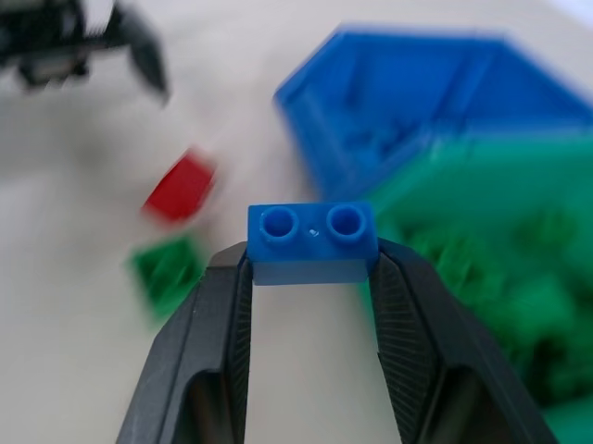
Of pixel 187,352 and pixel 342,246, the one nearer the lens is pixel 187,352.
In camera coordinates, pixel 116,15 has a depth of 0.208m.
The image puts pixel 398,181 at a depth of 0.161m.
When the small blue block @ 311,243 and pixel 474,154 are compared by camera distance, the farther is pixel 474,154.
